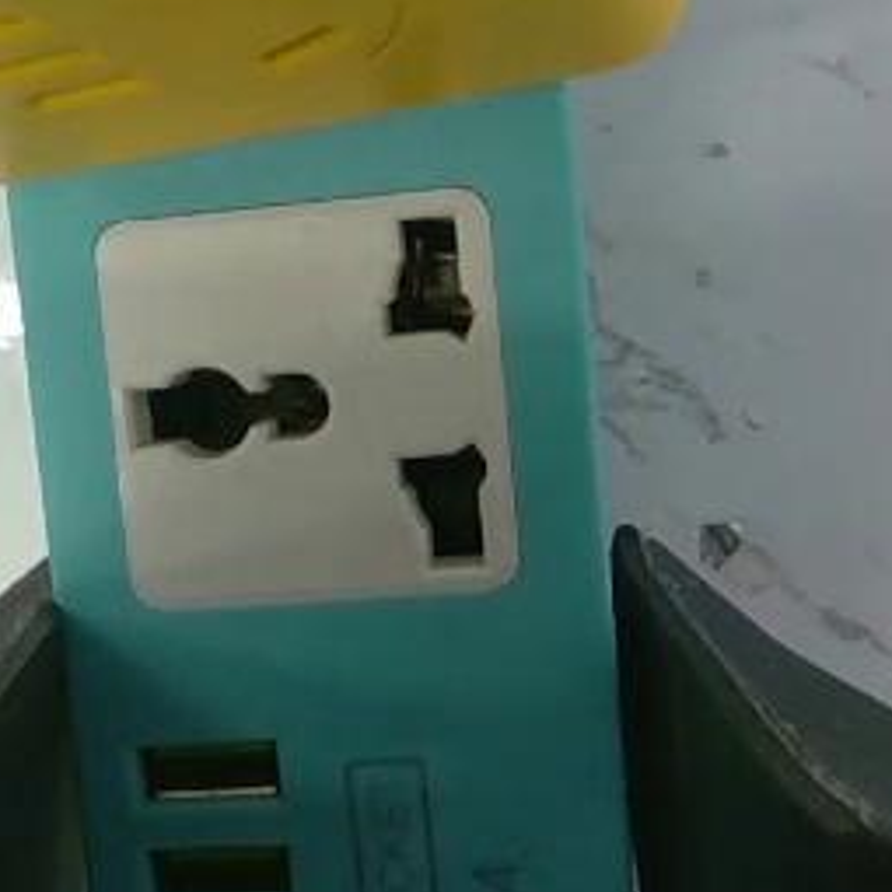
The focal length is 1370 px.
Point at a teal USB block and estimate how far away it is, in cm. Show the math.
Location: (313, 407)
Edge pixels: (74, 712), (613, 652)
Apparent size = √((613 - 74)² + (712 - 652)²) = 542 px
True size ≈ 4.7 cm
Distance = focal length × true size / apparent size = 1370 × 4.7 / 542 = 11.9 cm
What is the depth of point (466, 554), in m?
0.117
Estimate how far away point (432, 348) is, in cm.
11.7
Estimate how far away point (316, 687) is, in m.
0.118
